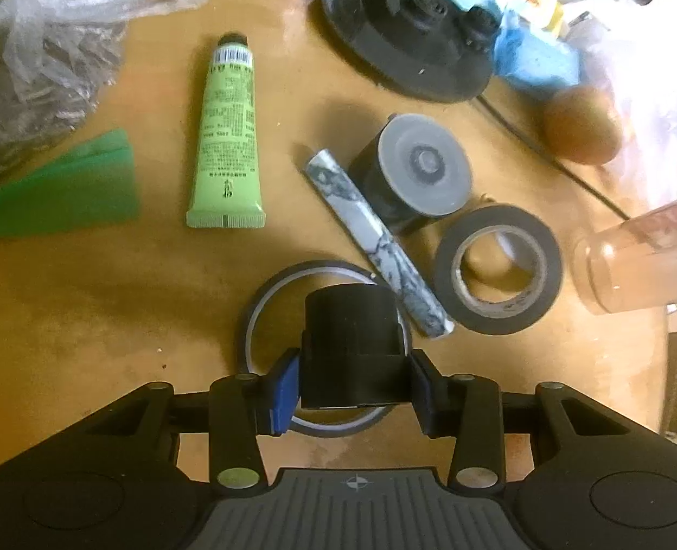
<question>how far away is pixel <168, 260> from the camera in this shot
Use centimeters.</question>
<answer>Its depth is about 15.6 cm.</answer>
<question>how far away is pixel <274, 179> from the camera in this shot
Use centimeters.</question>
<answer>Its depth is about 19.0 cm.</answer>
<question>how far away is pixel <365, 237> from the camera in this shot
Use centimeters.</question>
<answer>Its depth is about 19.9 cm.</answer>
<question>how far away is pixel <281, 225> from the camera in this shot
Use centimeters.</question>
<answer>Its depth is about 18.7 cm.</answer>
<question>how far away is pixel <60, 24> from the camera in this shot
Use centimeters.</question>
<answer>Its depth is about 11.6 cm.</answer>
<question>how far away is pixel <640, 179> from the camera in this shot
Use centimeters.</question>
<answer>Its depth is about 32.0 cm.</answer>
